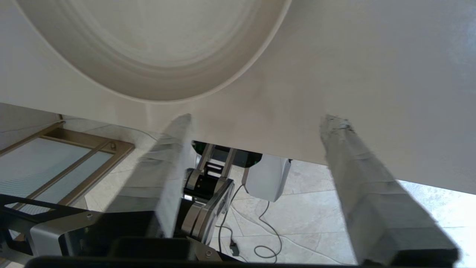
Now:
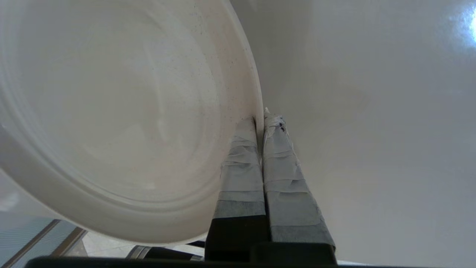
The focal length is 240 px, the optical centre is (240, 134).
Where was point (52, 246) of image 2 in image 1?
[61, 195]
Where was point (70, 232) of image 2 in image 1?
[78, 184]
